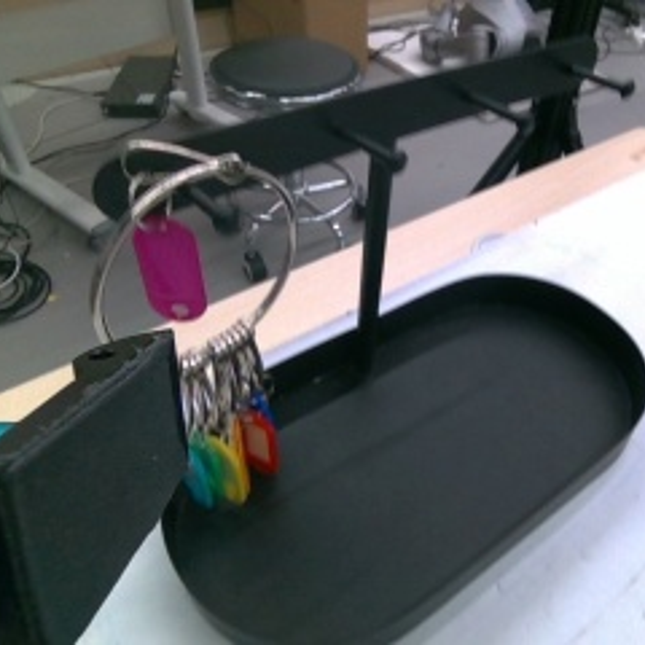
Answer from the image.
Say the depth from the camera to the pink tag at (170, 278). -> about 0.209 m
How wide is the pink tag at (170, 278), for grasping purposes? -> about 0.019 m
